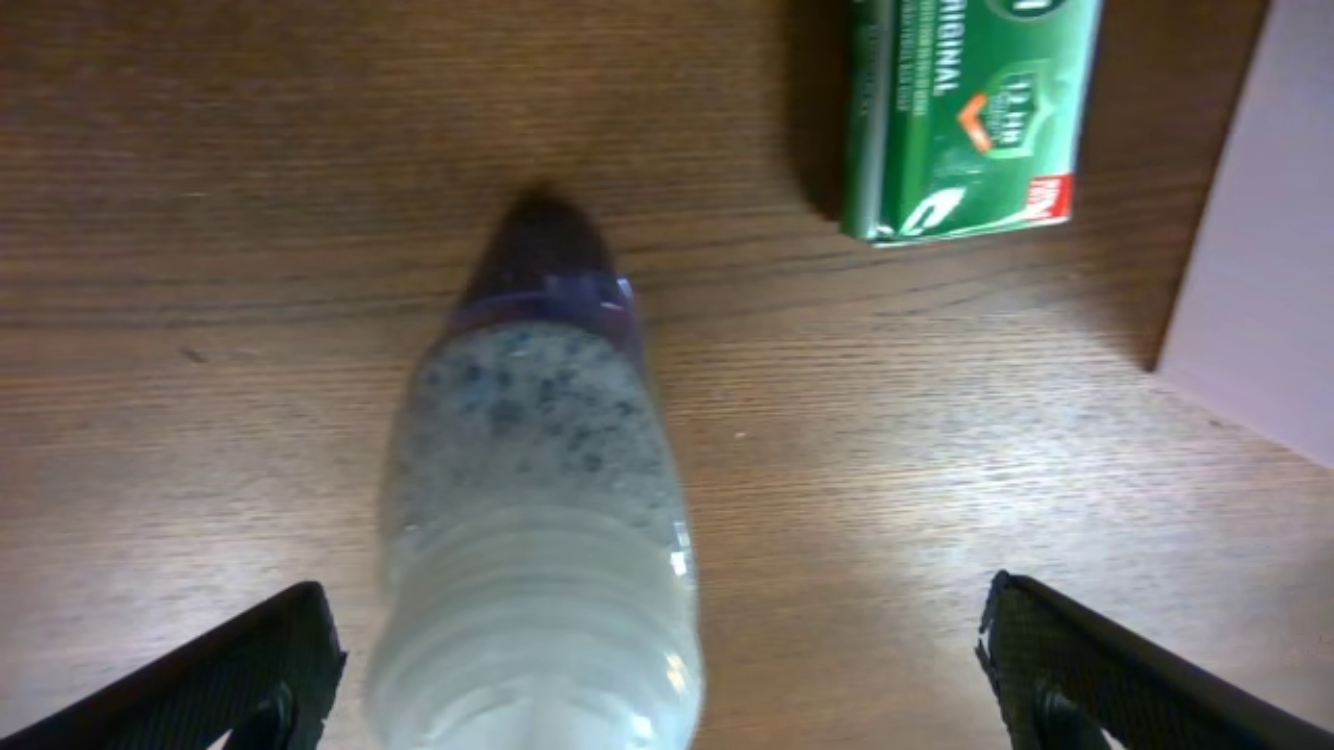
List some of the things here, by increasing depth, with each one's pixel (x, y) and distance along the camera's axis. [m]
1. clear plastic bottle: [540, 561], 0.080 m
2. green box: [966, 115], 0.155 m

